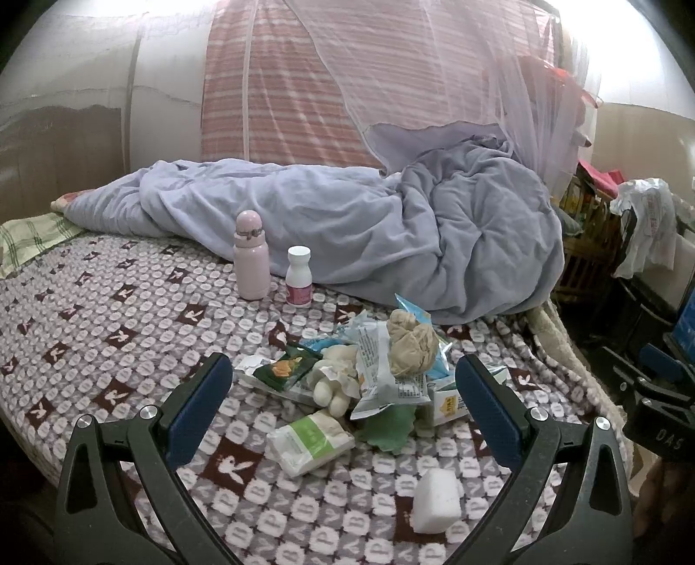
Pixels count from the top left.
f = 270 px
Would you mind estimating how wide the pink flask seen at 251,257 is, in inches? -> 2.5 in or so.
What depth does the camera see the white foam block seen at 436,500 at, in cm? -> Looks like 15.9 cm.
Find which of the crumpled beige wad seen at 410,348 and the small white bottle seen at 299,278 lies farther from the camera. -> My answer is the small white bottle.
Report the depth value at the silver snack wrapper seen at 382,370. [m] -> It's 0.263 m away.
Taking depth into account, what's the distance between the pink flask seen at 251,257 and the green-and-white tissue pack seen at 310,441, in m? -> Looks like 0.326 m.
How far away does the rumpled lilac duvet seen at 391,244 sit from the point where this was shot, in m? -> Approximately 0.437 m.
